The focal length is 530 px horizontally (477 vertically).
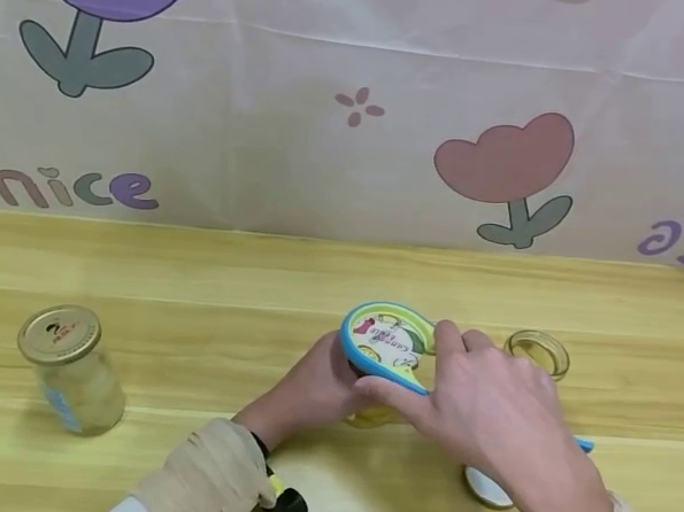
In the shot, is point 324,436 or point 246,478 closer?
point 246,478

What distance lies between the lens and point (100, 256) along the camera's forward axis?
0.620 meters

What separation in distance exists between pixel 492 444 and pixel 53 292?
0.479 m

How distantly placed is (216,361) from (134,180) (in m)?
0.257

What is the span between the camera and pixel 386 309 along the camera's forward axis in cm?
45.8

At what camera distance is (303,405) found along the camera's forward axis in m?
0.432

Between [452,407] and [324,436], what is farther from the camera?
[324,436]

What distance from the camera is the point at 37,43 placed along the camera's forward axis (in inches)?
18.23

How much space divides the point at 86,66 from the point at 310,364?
0.368 m

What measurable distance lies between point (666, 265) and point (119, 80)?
72.6 cm

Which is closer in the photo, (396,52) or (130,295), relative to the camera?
(396,52)

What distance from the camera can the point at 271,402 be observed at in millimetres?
448

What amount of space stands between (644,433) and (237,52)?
22.19 inches

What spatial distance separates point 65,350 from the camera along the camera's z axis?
370mm

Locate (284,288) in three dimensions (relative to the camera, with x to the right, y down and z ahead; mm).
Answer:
(-66, 42, 611)

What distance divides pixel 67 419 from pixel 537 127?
21.19 inches

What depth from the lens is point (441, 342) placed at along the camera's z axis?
40.3 centimetres

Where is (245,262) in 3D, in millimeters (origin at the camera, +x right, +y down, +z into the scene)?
(-117, 9, 638)

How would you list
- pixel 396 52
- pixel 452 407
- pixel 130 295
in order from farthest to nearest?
1. pixel 130 295
2. pixel 396 52
3. pixel 452 407

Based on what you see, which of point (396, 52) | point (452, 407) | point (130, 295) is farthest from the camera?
point (130, 295)

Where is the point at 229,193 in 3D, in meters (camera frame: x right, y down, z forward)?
(-0.133, -0.082, 0.623)

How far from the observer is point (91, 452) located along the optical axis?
1.479 feet

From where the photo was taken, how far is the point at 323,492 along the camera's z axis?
1.527 ft
